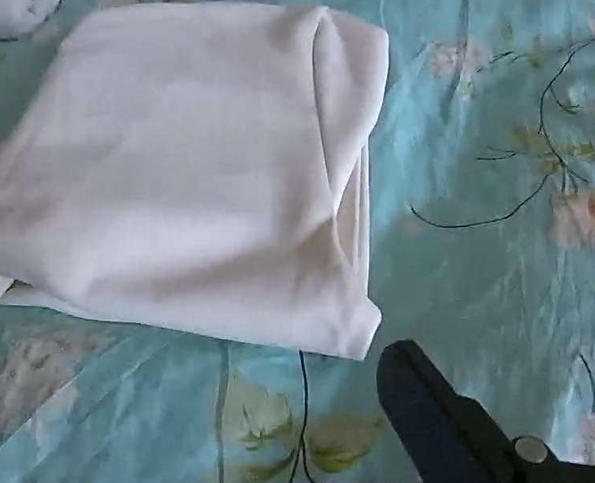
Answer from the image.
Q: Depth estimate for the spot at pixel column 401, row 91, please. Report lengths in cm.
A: 34.7 centimetres.
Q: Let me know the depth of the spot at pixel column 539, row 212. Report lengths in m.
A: About 0.265 metres from the camera.
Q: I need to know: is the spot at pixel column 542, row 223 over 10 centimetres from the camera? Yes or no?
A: Yes.
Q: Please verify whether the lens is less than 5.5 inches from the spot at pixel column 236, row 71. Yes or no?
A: No.
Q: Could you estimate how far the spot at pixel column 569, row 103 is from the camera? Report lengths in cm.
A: 32.8 centimetres, roughly.
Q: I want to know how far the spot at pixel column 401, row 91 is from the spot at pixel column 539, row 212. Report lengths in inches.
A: Roughly 5.5 inches.
